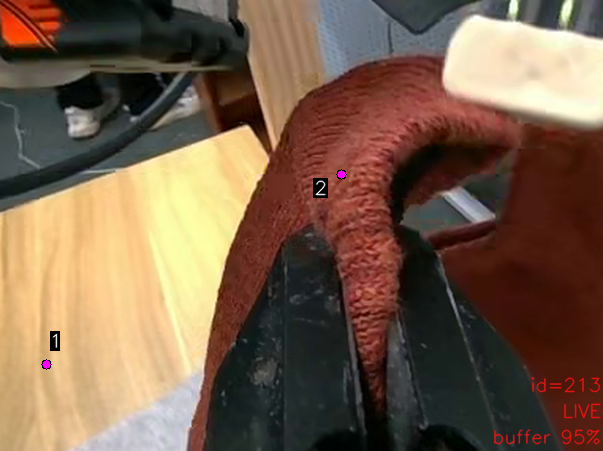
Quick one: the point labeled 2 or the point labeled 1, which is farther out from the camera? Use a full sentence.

Checking the point labeled 1 against the point labeled 2, the farther from the camera turns out to be the point labeled 1.

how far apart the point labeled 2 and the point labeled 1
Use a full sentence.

The actual distance between the point labeled 2 and the point labeled 1 is close to 32.1 centimeters.

